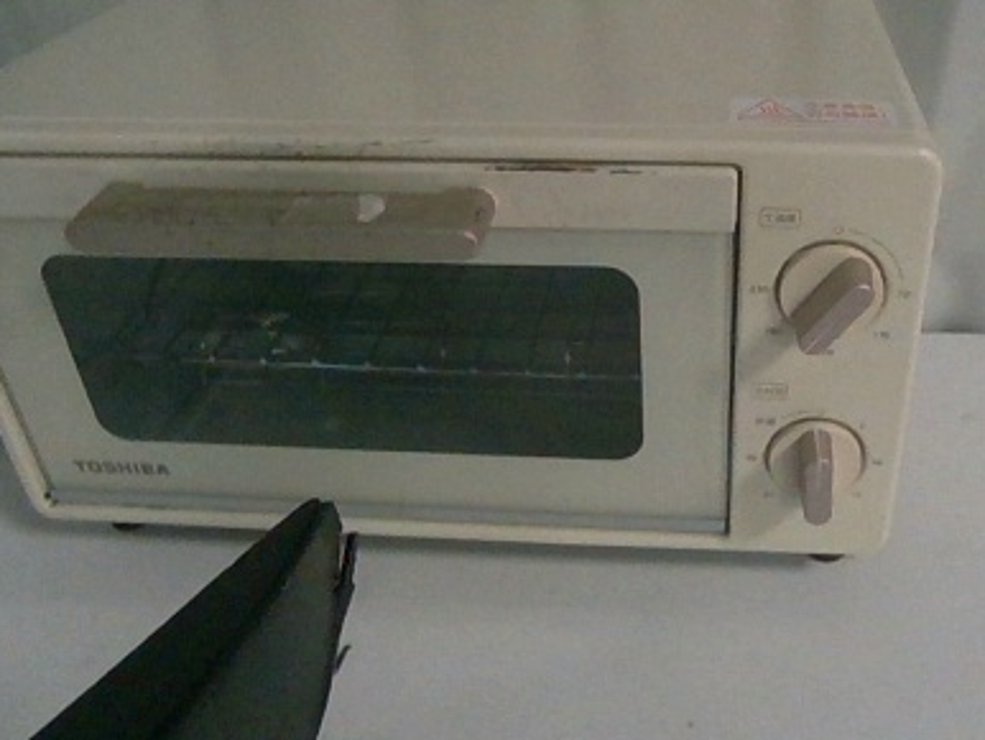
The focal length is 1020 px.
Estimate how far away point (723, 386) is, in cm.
37.0
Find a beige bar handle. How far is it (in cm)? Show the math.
Position in the image: (159, 223)
Opposite edges: (72, 220), (488, 226)
Span in pixels = √((488 - 72)² + (226 - 220)²) = 416 px
Real span ≈ 13.3 cm
Distance = focal length · real span / span in pixels = 1020 · 13.3 / 416 = 32.6 cm
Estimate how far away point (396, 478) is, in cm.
41.2
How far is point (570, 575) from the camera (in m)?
0.440
